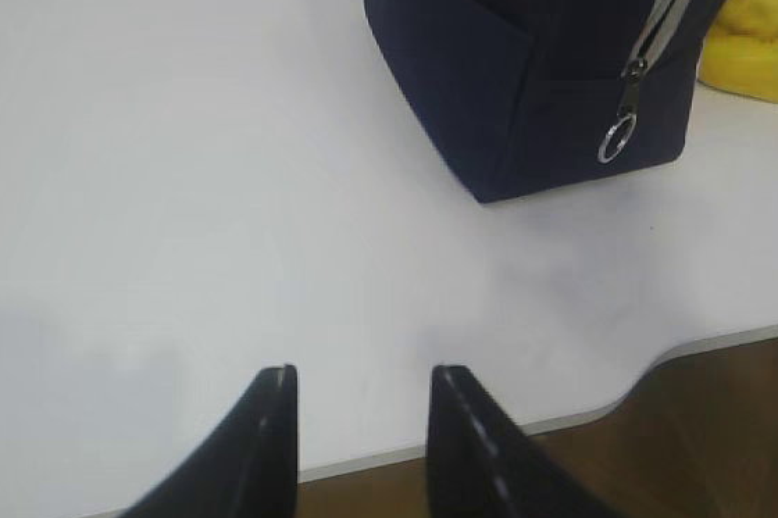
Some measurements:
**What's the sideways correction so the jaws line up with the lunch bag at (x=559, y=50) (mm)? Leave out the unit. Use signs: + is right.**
+99

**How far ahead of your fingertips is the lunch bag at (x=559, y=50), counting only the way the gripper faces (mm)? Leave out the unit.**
248

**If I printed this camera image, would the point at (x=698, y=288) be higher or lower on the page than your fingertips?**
higher

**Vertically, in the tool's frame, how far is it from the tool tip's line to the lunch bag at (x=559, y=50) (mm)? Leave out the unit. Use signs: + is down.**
-36

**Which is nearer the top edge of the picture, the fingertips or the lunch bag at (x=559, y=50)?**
the lunch bag at (x=559, y=50)

